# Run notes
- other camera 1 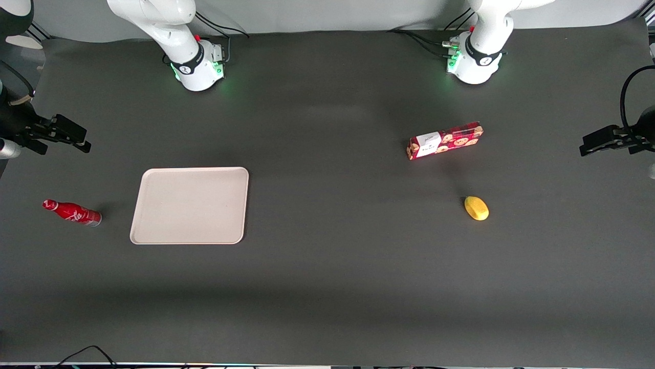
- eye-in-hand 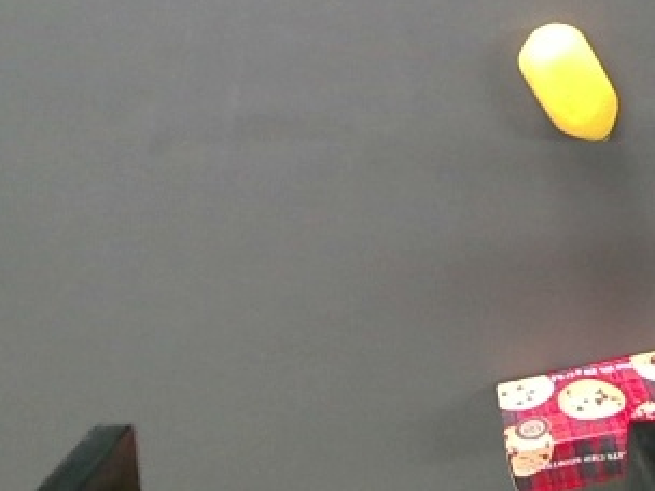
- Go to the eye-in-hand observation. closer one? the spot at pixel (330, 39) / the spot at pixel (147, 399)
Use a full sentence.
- From the camera's viewpoint, the closer of the spot at pixel (330, 39) and the spot at pixel (147, 399) is the spot at pixel (330, 39).
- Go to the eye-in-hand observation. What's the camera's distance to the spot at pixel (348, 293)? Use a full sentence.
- Seen from the camera, the spot at pixel (348, 293) lies at a depth of 63.0 cm.
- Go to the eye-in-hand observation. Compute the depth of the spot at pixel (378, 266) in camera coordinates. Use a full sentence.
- The depth at the spot at pixel (378, 266) is 62.0 cm.
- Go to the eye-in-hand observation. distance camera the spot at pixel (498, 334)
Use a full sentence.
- The spot at pixel (498, 334) has a depth from the camera of 62.5 cm.
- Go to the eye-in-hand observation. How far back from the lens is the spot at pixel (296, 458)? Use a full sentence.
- Measured from the camera, the spot at pixel (296, 458) is 68.0 cm away.
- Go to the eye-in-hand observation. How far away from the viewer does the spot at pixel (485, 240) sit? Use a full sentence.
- Seen from the camera, the spot at pixel (485, 240) lies at a depth of 60.4 cm.
